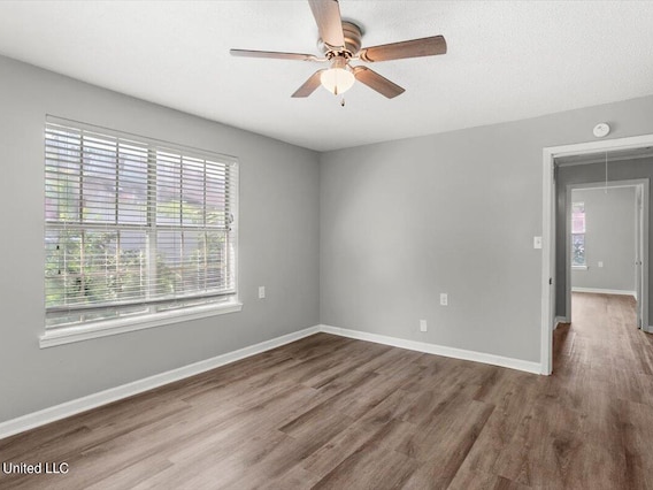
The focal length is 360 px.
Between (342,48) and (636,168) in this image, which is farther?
(636,168)

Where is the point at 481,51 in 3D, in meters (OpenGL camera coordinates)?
(0.99, 1.24, -2.25)

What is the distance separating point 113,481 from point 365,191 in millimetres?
3745

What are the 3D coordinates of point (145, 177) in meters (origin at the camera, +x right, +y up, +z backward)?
(-1.60, 0.60, -3.21)

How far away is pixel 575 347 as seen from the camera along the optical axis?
4290 millimetres

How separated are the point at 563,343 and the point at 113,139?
548cm

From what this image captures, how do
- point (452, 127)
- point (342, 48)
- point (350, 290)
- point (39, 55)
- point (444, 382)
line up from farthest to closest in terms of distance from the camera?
point (350, 290) → point (452, 127) → point (444, 382) → point (39, 55) → point (342, 48)

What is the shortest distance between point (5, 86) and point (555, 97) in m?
4.14

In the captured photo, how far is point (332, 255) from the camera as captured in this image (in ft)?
16.3

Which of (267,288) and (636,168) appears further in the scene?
(636,168)

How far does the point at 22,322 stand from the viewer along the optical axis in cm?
252

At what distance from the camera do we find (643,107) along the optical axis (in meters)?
2.97

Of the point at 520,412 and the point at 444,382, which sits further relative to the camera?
the point at 444,382

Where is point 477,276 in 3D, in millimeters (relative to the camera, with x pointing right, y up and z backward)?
(1649, -345, -3840)

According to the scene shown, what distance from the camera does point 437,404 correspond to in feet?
9.32

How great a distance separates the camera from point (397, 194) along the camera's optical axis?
14.5 ft

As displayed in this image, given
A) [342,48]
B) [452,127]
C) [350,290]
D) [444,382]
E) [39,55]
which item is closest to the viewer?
[342,48]

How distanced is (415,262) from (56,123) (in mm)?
3623

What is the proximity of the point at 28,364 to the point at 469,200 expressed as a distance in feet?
13.5

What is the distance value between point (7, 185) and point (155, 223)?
3.41 ft

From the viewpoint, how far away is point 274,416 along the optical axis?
105 inches

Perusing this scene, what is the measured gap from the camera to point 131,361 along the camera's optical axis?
3.07 m

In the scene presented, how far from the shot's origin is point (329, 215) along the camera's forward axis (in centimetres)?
502
